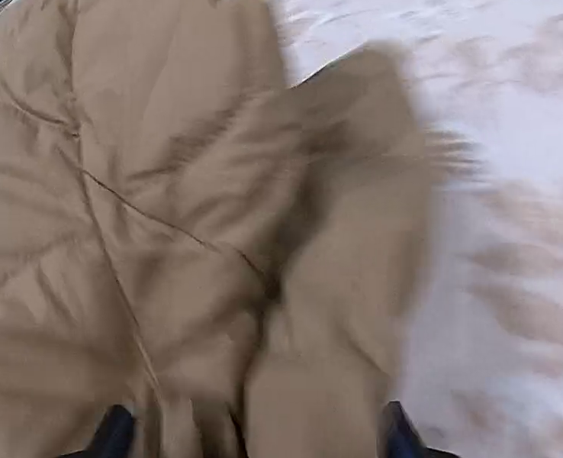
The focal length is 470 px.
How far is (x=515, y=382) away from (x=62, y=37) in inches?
8.28

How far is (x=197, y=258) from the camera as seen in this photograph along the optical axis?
0.124m

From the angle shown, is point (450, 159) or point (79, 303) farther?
point (450, 159)

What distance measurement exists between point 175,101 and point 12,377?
9.0cm

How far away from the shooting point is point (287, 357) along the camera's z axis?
0.399 feet

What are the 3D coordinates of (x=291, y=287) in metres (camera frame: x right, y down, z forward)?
(0.003, 0.017, 0.133)

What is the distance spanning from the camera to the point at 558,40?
260 mm

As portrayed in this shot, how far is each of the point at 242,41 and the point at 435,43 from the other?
0.204 meters

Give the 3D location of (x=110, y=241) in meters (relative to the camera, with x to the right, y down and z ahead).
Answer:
(-0.047, 0.003, 0.125)

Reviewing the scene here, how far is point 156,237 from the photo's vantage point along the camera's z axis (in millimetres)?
125

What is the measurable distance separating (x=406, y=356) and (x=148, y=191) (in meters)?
0.114

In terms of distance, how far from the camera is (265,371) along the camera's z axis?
120 mm

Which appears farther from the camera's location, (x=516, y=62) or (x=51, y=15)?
(x=516, y=62)

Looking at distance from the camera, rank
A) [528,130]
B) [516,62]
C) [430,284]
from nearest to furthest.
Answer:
1. [430,284]
2. [528,130]
3. [516,62]

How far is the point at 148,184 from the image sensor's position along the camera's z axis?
0.421 feet

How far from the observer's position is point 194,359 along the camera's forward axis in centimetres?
11.9

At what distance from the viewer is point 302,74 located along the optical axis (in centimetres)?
30.5

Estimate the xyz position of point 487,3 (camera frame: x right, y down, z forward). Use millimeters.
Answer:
(157, -175, 304)

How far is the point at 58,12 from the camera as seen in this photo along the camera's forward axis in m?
0.156

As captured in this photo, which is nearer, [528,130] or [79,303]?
[79,303]

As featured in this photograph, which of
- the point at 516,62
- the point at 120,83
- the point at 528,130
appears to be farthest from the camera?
the point at 516,62

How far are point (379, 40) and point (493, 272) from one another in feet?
0.645
